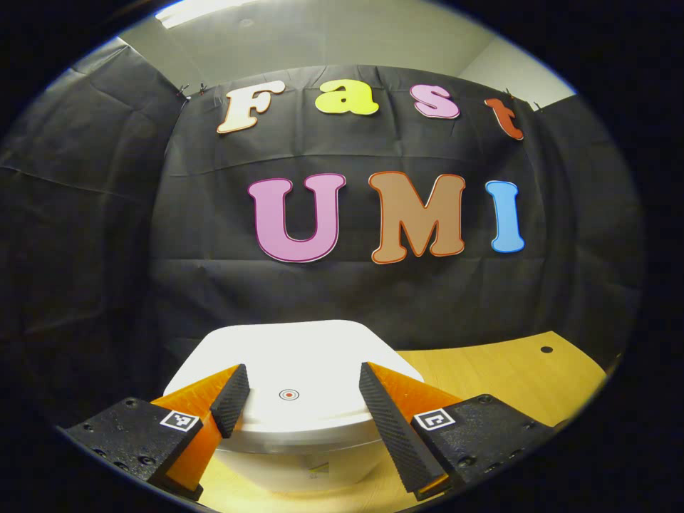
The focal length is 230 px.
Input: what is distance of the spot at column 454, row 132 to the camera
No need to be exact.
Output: 60 centimetres.
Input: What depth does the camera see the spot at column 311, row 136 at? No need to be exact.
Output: 64 centimetres.
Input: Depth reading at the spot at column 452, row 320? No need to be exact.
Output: 70 centimetres.
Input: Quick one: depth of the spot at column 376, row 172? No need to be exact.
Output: 64 centimetres.
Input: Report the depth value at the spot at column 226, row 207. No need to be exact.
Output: 67 centimetres.
